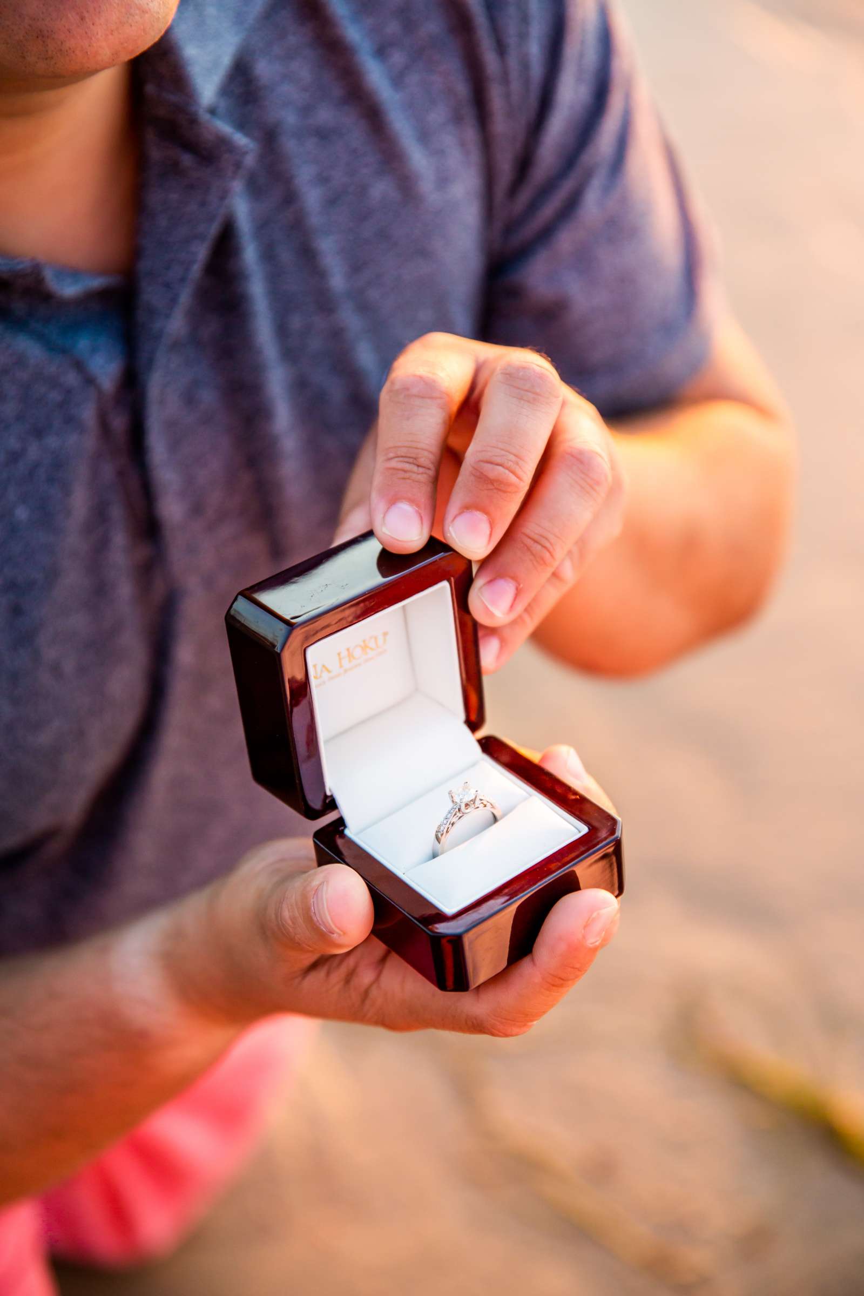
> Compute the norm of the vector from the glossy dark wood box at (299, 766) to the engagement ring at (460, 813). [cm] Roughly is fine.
5
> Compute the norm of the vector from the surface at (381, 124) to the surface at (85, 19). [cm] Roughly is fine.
15
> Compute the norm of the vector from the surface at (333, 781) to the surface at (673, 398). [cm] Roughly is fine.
25
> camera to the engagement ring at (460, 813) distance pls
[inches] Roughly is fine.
19
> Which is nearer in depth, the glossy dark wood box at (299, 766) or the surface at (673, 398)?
glossy dark wood box at (299, 766)
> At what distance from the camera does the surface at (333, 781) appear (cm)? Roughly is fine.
50
